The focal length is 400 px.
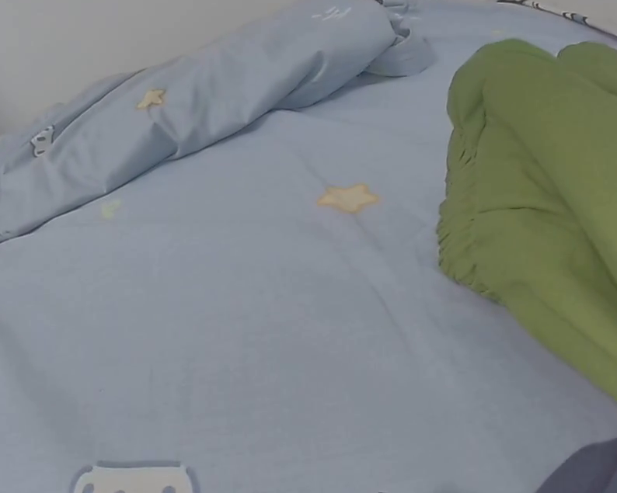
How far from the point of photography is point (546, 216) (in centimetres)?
12.1

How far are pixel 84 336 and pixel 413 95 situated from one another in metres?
0.33

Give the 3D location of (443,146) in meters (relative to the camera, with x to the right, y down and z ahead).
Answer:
(0.089, -0.065, 0.269)

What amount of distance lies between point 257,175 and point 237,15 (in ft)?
3.81

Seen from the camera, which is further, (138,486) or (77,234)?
(77,234)

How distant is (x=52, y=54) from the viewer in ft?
3.75

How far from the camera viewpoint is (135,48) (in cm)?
120.6

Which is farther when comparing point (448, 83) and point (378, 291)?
point (448, 83)

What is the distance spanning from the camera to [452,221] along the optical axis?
0.17m

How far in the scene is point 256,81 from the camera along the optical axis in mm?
395

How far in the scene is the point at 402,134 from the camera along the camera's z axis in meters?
0.30

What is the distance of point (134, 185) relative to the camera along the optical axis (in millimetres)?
381

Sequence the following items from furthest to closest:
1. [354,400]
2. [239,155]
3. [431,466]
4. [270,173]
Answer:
1. [239,155]
2. [270,173]
3. [354,400]
4. [431,466]

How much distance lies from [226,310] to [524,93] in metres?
0.15

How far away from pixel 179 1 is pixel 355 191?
4.106ft

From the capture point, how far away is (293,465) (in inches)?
4.78

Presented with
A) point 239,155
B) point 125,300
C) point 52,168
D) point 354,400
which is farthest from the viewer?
point 52,168

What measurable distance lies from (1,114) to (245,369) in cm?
159.7

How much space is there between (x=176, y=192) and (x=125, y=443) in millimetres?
233

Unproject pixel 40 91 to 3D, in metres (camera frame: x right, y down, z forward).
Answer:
(-0.900, -0.596, 1.192)

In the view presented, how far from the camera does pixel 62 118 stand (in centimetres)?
48.4

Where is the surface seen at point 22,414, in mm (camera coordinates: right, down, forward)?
(-143, 85, 157)

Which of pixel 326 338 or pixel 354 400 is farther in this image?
pixel 326 338
